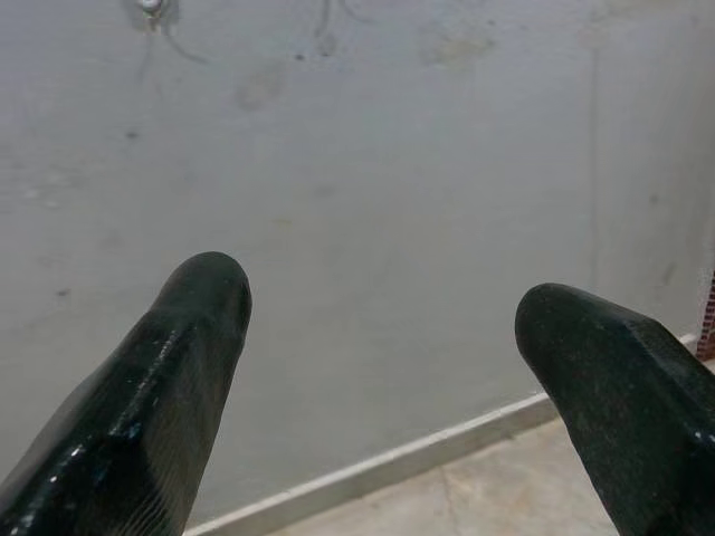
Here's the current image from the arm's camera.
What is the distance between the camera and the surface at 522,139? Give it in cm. 78.4
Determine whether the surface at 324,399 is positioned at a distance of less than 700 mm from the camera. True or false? False.
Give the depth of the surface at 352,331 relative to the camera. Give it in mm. 823
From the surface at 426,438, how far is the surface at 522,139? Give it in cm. 64.7
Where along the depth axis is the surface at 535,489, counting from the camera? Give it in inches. 36.9
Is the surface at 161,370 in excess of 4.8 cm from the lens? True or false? True.
